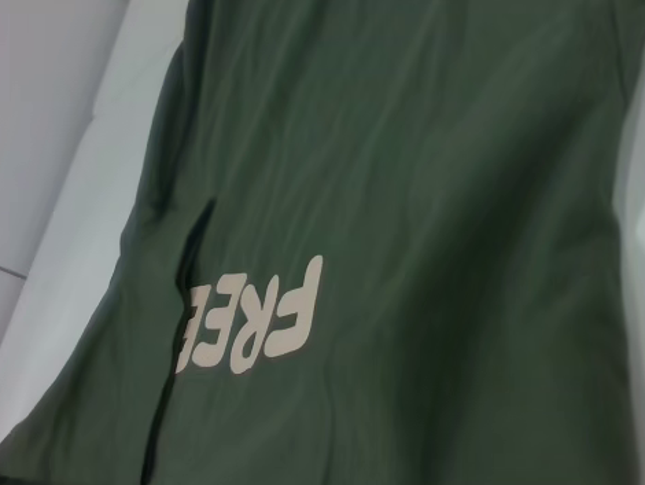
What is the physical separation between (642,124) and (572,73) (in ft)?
0.106

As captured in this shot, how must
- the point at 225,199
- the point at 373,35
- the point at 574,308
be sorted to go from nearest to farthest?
the point at 574,308 < the point at 373,35 < the point at 225,199

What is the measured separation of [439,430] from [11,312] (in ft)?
2.554

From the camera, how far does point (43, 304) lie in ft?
2.694

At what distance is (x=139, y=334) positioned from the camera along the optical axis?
511mm

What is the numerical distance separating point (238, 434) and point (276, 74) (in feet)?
0.763

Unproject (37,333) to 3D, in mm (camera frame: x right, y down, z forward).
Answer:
(-271, 87, 797)

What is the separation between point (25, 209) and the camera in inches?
38.44

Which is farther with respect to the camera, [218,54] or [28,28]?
[28,28]

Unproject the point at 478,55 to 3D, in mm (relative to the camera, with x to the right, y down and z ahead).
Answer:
(63, -75, 337)

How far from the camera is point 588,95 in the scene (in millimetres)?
284

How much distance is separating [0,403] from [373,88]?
575 millimetres

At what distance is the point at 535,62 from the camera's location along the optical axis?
30.1 cm

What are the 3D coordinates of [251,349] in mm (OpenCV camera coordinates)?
(-34, 52, 403)

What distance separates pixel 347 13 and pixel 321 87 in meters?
0.046

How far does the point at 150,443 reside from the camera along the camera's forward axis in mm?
453

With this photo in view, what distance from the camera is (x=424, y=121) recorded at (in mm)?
350

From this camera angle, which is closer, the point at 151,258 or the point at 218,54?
the point at 151,258

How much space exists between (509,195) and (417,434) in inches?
3.45

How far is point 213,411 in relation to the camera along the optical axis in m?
0.410

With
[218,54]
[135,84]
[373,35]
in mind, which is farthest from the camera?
[135,84]

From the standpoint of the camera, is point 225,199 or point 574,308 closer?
point 574,308

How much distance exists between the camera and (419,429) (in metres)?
0.275
